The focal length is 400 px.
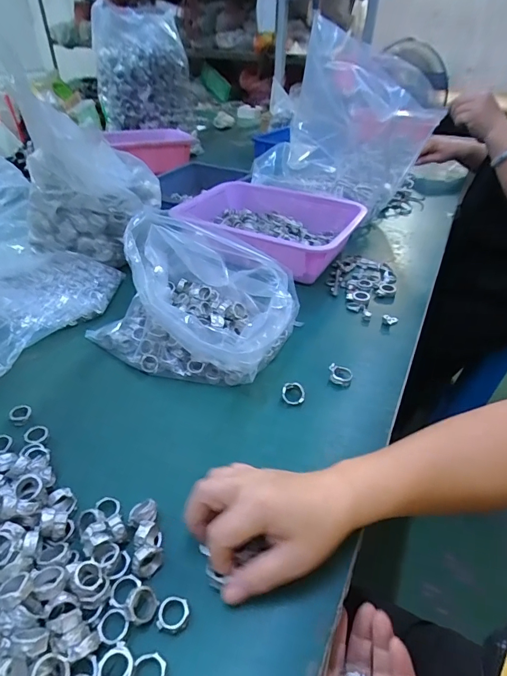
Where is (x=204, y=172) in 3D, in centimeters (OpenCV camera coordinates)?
(-11.5, -38.9, 94.3)

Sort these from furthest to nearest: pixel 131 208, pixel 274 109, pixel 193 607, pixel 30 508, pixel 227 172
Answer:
1. pixel 274 109
2. pixel 227 172
3. pixel 131 208
4. pixel 30 508
5. pixel 193 607

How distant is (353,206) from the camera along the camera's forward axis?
2.325ft

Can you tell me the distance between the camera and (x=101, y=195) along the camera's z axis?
1.843ft

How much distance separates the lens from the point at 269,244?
608 mm

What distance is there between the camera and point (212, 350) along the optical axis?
417mm

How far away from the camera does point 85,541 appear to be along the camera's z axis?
0.31 meters

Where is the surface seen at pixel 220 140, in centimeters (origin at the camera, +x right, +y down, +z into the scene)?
(-11.3, -67.6, 137.1)

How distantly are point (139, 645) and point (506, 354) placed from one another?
104.4cm

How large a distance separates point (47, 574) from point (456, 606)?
0.99 meters

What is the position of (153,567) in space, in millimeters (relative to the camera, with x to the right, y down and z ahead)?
(-76, 175, 306)

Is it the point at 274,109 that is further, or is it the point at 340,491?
the point at 274,109

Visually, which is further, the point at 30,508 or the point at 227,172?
the point at 227,172

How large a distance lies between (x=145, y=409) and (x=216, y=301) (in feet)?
0.53

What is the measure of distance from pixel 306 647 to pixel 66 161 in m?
0.58

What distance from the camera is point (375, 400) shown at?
45.5 centimetres

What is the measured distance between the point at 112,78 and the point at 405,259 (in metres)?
0.94

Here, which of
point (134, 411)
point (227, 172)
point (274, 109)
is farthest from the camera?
point (274, 109)

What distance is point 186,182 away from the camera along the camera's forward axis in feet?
3.03

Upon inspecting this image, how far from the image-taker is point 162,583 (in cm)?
29.9

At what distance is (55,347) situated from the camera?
52.8 cm

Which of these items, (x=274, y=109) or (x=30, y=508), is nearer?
(x=30, y=508)

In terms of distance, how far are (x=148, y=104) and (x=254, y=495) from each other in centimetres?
118.2
